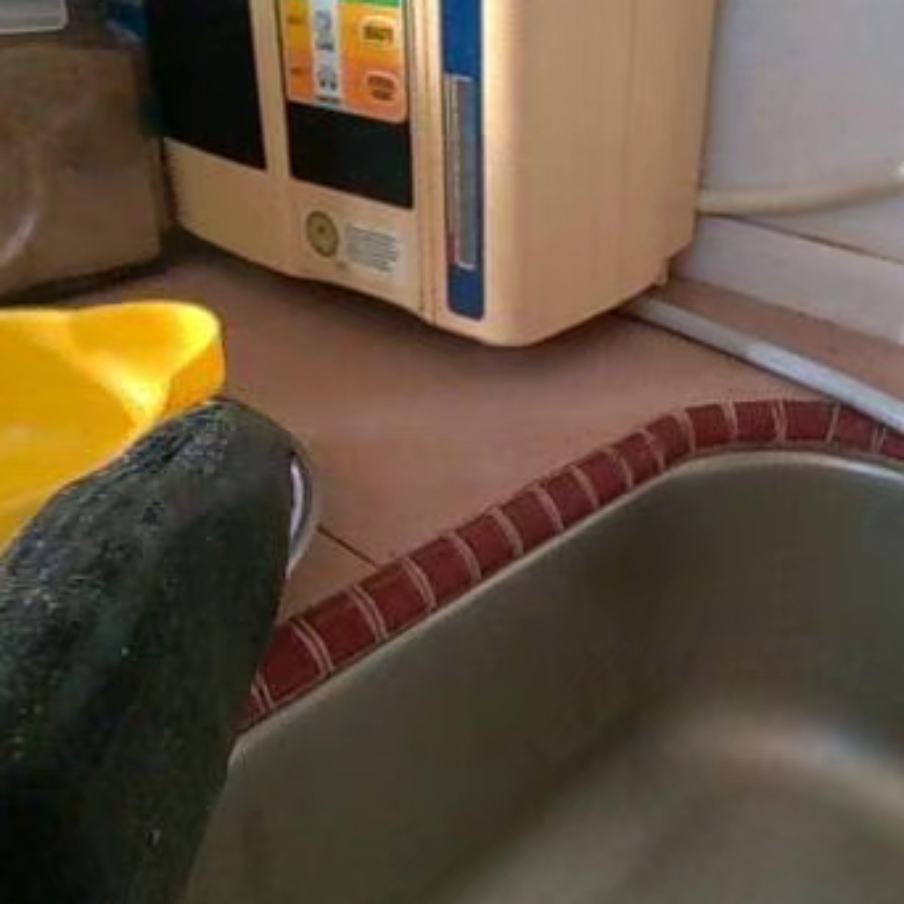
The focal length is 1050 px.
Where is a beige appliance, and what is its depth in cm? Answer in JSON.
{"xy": [429, 9], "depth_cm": 35.3}
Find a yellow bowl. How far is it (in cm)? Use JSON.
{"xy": [48, 392], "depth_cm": 28.6}
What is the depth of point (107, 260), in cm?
47.2
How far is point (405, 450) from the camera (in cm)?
36.5
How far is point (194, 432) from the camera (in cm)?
8.8
